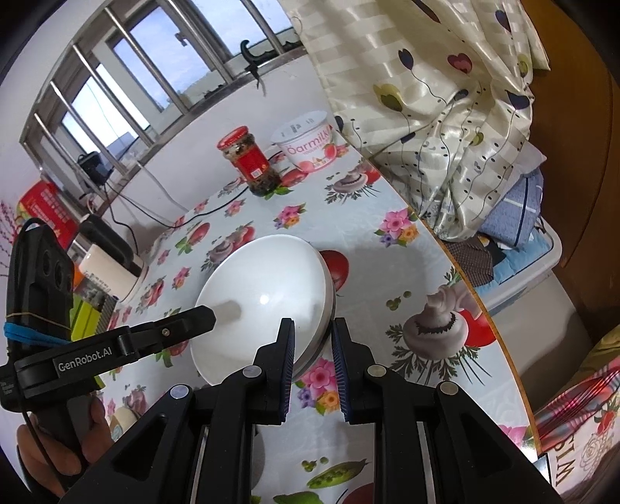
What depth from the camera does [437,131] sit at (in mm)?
347

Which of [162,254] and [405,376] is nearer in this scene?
[405,376]

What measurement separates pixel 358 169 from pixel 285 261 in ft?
0.845

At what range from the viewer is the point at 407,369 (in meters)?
0.170

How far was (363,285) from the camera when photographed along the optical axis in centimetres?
23.5

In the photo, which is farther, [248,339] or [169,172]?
[169,172]

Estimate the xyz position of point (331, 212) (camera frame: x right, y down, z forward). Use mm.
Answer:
(31, -71, 325)

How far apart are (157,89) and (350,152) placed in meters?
0.591

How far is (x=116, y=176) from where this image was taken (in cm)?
53.1

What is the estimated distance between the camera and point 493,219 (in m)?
0.411

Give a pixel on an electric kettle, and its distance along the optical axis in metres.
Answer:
[112, 275], 0.452 metres

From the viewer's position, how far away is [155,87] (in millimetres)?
432

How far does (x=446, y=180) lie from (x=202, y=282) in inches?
18.73

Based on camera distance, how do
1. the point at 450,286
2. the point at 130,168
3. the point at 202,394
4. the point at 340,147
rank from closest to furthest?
1. the point at 202,394
2. the point at 450,286
3. the point at 340,147
4. the point at 130,168

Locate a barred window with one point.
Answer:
(128, 77)

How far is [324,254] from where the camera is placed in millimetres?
284

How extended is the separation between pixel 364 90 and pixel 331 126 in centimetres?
13.3

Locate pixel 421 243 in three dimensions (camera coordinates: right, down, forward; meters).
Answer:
(0.115, -0.021, 0.226)

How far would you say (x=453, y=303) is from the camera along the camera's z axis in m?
0.178
